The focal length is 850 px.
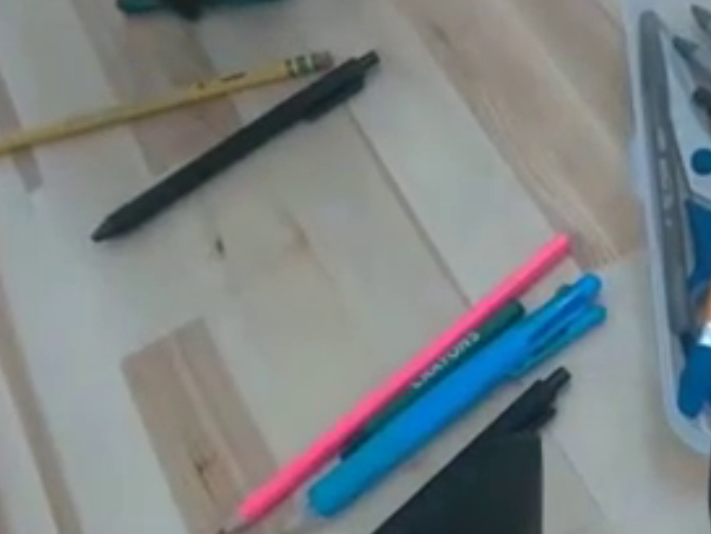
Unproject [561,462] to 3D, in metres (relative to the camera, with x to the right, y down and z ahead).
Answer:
(0.073, 0.070, 0.295)

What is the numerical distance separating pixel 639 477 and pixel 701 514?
0.082 feet

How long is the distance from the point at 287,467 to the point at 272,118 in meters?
0.155

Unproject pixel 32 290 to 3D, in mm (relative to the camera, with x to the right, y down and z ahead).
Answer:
(-132, 11, 393)

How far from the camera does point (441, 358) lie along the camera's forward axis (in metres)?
0.320

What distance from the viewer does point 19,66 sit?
45.5cm

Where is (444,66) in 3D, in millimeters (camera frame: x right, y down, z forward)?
(41, -90, 387)

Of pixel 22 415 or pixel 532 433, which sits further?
pixel 22 415

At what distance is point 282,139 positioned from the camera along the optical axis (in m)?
0.393

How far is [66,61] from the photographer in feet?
1.471

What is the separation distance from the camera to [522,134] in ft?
1.180

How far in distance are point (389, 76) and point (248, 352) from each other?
13.8cm

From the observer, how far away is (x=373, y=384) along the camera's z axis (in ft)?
1.080

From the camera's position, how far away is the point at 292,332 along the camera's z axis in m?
0.350

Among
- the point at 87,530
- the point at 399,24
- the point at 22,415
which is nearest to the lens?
the point at 87,530

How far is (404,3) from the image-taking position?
409 millimetres

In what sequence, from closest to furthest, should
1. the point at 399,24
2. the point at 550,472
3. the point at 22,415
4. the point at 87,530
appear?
the point at 550,472
the point at 87,530
the point at 22,415
the point at 399,24

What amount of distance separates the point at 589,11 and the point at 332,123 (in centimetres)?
12.6

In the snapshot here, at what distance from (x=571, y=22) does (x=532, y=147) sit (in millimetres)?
68

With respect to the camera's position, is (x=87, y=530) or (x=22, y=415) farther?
(x=22, y=415)

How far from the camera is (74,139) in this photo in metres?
0.425

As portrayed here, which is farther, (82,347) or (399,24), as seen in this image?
(399,24)

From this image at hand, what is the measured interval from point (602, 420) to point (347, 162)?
0.518 feet
